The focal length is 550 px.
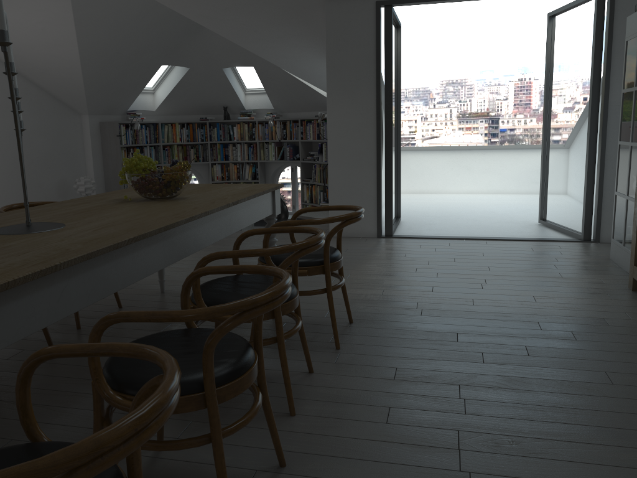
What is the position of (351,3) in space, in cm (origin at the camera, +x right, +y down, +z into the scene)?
(34, -221, 557)

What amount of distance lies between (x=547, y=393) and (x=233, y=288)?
1.45 m

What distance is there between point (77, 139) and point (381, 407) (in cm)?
807

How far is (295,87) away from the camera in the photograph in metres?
9.55

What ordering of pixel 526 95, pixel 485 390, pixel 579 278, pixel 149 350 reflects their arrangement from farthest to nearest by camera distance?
1. pixel 526 95
2. pixel 579 278
3. pixel 485 390
4. pixel 149 350

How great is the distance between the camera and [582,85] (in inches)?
1075

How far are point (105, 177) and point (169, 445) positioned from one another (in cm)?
862

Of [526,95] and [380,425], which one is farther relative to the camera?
[526,95]

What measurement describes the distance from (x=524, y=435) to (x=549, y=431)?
0.11m

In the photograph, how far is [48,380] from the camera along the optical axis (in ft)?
8.73

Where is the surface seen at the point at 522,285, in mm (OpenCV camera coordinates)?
(1497, 461, 4039)

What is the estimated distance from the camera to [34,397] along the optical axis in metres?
2.49

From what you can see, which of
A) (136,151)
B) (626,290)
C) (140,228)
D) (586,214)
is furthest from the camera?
(586,214)

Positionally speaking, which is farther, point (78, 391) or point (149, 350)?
point (78, 391)

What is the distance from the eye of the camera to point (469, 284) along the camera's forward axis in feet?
13.4

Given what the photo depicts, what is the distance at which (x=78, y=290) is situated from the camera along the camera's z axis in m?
1.76

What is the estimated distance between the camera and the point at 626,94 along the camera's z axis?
16324 mm

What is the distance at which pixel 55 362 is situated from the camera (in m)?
2.87

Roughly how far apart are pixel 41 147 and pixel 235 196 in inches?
246

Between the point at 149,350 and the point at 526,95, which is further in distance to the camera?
the point at 526,95

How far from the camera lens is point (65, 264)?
64.6 inches

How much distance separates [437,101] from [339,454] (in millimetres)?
21204

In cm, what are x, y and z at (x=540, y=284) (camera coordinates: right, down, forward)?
(164, 45, 406)
